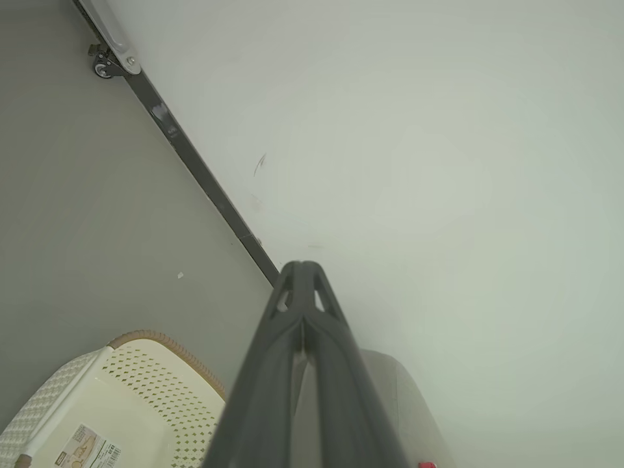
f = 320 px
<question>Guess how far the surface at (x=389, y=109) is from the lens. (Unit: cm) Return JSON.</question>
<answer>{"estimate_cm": 63.8}</answer>
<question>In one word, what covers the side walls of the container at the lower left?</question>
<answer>Holes</answer>
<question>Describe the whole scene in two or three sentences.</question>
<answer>A large white surface with a dark grey edge fills the right side of the view, and a grey floor lies to the left with a small caster wheel near the top. A cream basket with a tan rim and a label inside sits at the lower left. The grey gripper reaches up from the bottom centre, with a rounded grey object partly visible behind it.</answer>
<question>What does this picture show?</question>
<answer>A gripper points toward a plain white surface, with a cream perforated basket on a grey floor at the lower left.</answer>
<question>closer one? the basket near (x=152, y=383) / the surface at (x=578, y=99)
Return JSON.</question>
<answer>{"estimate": "basket near (x=152, y=383)"}</answer>
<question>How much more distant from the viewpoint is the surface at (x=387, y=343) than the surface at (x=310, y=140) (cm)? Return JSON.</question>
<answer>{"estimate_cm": 34.4}</answer>
